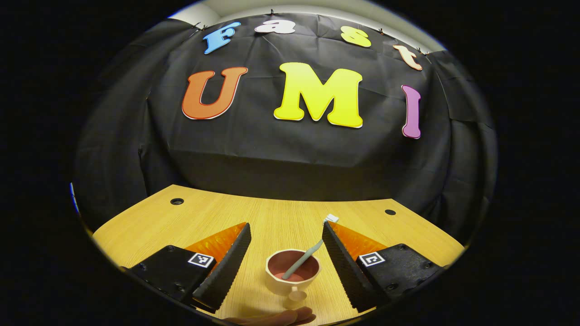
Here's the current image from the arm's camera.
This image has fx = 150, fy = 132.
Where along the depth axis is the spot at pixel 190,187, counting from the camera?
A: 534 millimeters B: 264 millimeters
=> A
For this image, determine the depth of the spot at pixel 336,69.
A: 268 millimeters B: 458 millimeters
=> B
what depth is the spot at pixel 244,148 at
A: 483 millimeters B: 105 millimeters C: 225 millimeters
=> A
